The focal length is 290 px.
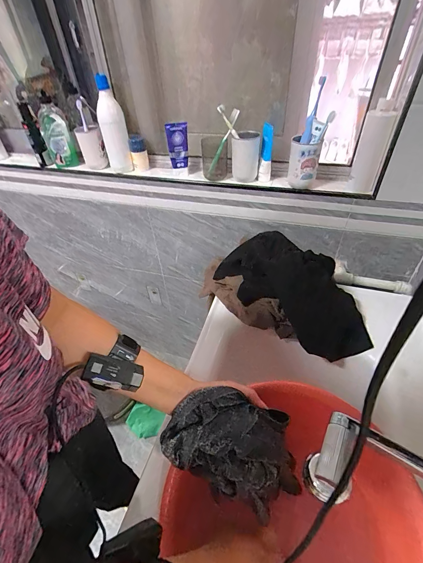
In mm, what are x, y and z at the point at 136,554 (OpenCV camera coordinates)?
(-82, 298, 313)

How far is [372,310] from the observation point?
73.4 centimetres

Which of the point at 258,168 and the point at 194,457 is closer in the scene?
the point at 194,457

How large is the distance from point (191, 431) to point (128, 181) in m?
0.808

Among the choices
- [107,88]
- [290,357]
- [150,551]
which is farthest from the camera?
[107,88]

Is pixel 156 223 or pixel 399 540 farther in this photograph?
pixel 156 223

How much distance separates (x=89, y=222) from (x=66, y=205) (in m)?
0.104

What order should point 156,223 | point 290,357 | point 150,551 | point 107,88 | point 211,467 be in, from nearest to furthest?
1. point 150,551
2. point 211,467
3. point 290,357
4. point 107,88
5. point 156,223

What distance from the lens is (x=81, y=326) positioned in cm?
38.8

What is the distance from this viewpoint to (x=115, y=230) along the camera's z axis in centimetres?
109.0

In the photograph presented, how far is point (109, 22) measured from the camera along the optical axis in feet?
2.395

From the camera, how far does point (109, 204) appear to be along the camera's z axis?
1.025 metres

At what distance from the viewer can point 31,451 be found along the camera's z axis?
0.319m

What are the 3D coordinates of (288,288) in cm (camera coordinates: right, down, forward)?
(15.3, 1.5, 57.1)

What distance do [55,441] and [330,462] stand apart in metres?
0.328

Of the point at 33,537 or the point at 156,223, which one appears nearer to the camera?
the point at 33,537

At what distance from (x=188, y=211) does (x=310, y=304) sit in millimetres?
546

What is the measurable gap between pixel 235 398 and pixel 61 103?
3.819 feet

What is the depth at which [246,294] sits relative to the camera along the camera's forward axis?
628 millimetres

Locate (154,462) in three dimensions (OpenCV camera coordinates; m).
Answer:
(-0.090, 0.284, 0.452)

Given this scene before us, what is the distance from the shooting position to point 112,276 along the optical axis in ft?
4.280

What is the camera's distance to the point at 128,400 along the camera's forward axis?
127.3 centimetres

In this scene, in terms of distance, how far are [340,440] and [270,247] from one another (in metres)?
0.402
